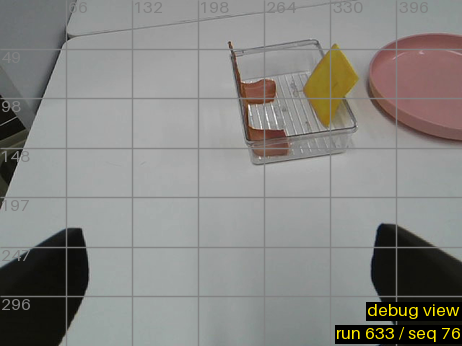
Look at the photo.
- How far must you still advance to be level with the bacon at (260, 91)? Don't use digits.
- Forty-four centimetres.
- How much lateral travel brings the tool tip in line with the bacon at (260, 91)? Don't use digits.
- Right: five centimetres.
